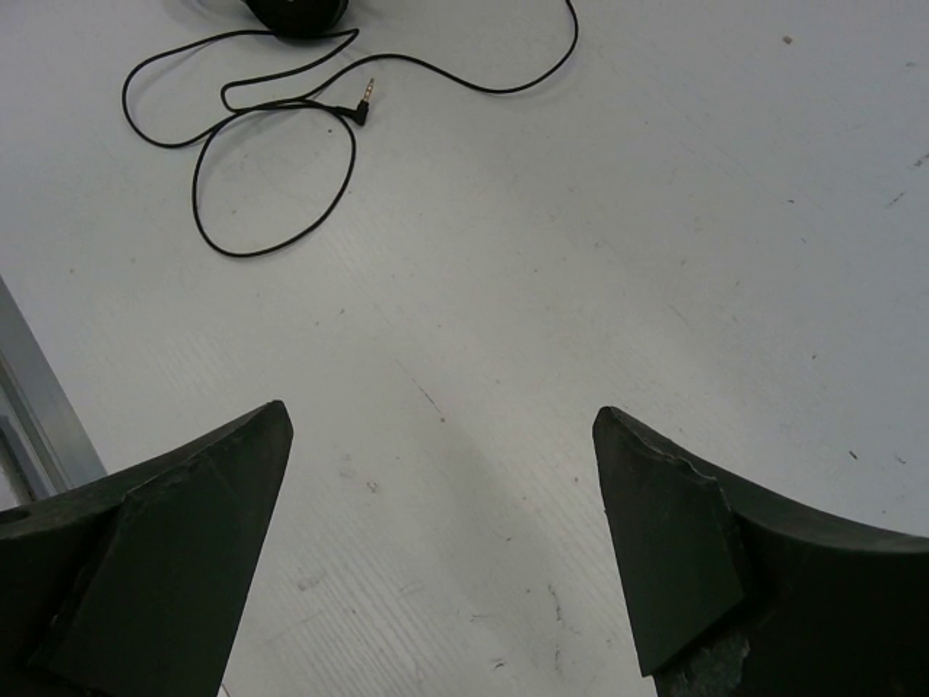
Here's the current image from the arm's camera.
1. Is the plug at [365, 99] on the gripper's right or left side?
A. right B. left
B
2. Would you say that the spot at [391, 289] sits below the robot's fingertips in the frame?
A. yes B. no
B
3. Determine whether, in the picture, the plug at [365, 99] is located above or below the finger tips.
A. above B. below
A
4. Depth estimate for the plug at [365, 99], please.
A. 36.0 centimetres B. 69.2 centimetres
A
